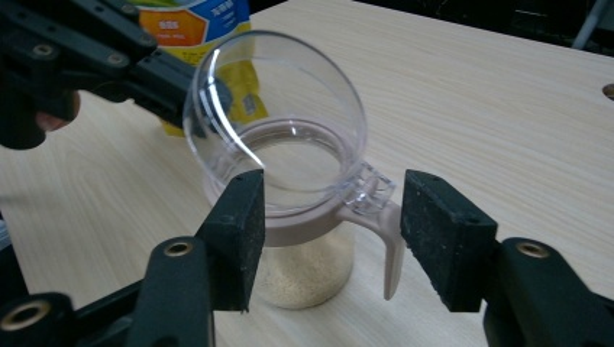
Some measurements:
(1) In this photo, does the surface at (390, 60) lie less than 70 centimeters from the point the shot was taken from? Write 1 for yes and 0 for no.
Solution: 1
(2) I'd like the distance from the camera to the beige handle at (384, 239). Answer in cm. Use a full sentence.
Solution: The distance from the camera to the beige handle at (384, 239) is 13.0 centimeters.
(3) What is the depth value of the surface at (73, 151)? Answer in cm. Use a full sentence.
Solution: From the lens, the surface at (73, 151) is about 33.2 centimeters away.
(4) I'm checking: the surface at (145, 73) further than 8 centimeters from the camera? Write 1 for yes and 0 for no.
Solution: 1
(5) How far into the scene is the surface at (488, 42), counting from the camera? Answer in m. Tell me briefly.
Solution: The surface at (488, 42) sits 0.440 meters from the camera.
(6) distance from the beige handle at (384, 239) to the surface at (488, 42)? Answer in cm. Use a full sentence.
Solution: Taking depth into account, the beige handle at (384, 239) and the surface at (488, 42) are 43.9 centimeters apart.
